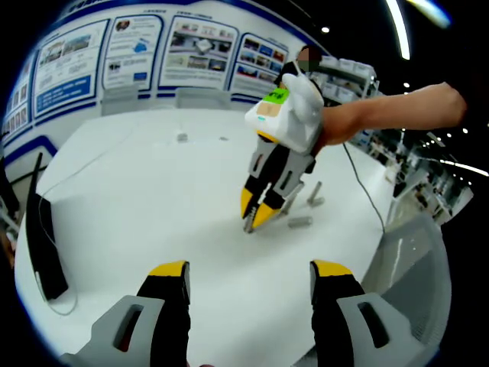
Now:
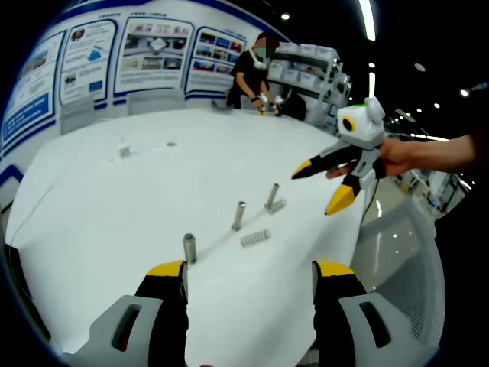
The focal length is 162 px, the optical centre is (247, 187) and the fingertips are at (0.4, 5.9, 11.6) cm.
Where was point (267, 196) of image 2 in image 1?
[310, 192]
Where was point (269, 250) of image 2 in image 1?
[306, 242]
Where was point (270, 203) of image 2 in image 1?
[312, 199]
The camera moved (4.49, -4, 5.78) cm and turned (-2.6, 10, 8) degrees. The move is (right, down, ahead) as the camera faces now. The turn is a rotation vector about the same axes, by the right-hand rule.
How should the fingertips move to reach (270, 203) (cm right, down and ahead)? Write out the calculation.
In image 1: (312, 199)
Lens distortion: small
Corrected for the turn = (312, 199) rotated by (2.6, -10, -8) degrees = (282, 184)
Shift in y = 184 − 203 = -19 px
Pixels from centre = 184 − 187 = -3 px
Depth = (focal length × move down − pixels from centre × move ahead) / shift = (162 × (-4) − (-3) × 5.78) / (-19) = (-648 − (-17.34)) / (-19) = -630.66 / (-19) = 33.2 cm
Right of the camera = (x − centre x) × depth / focal length = (270 − 247) × 33.2 / 162 = 4.7 cm
Down from the camera = (y − centre y) × depth / focal length = (203 − 187) × 33.2 / 162 = 3.3 cm
Offset = (right, down, depth) − fingertips = (4.7, 3.3, 33.2) − (0.4, 5.9, 11.6) = (4.3, -2.6, 21.6) cm
Would the fingertips close on that exact spot? no
